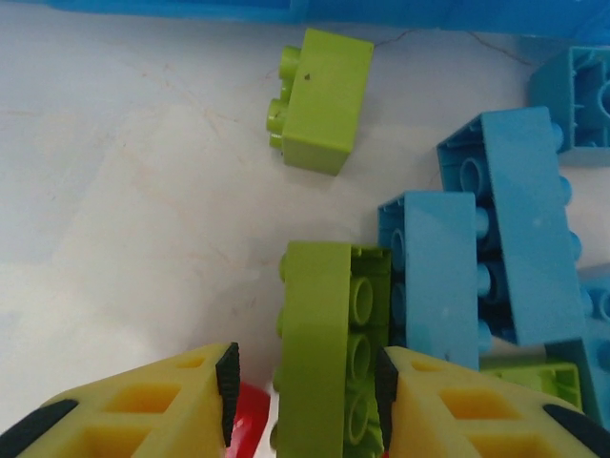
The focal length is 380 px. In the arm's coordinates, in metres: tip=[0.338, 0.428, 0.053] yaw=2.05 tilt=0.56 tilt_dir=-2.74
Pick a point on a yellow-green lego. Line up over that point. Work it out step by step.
Yellow-green lego: pixel (324, 353)
Going straight down, the gripper lands at: (308, 362)
Gap right in the image ≈ 0.005 m
Gap up in the image ≈ 0.002 m
Image right, in the arm's axes = (cos(yaw), sin(yaw)) = (cos(2.05), sin(2.05)) = (-0.461, 0.887)
Image up, in the arm's axes = (-sin(yaw), cos(yaw)) = (-0.887, -0.461)
Move = gap right × image right + gap up × image up = 0.005 × (-0.461, 0.887) + 0.002 × (-0.887, -0.461) = (-0.004, 0.004) m
Target = tip + move = (0.338, 0.428) + (-0.004, 0.004) = (0.334, 0.432) m
Distance to move = √((-0.004)² + 0.004²) = 0.006 m
Lined up before moving (within 0.02 m)? 0.006 < 0.02, so yes
